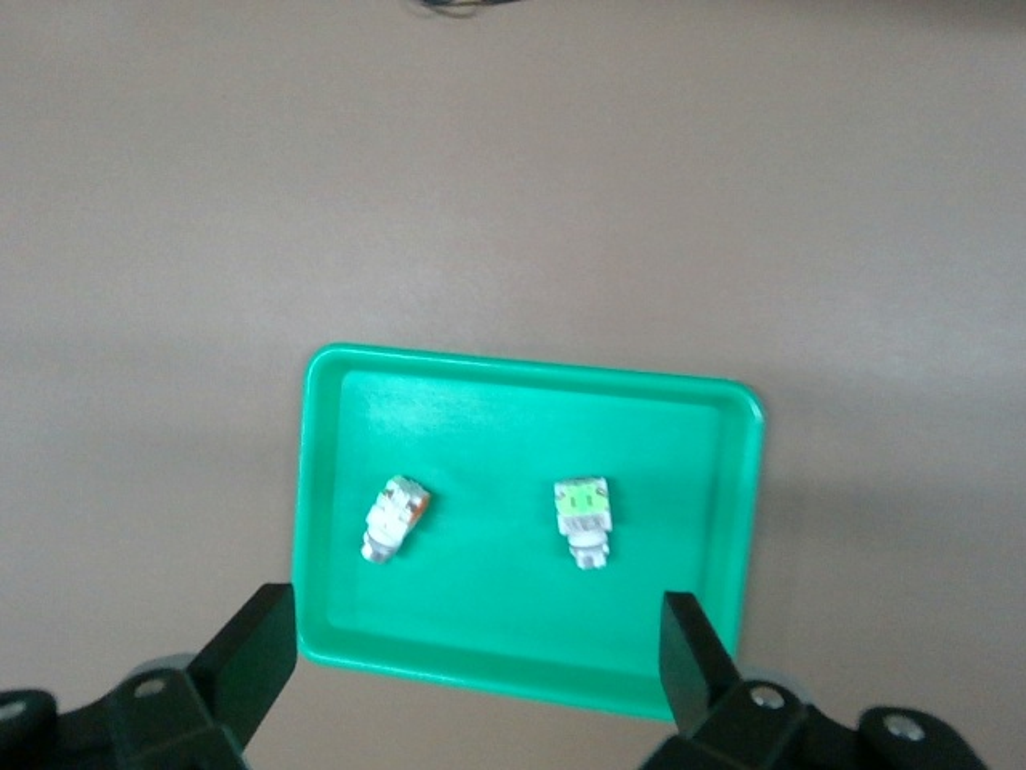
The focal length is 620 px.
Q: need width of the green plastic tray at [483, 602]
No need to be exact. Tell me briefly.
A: The width across the green plastic tray at [483, 602] works out to 0.34 meters.
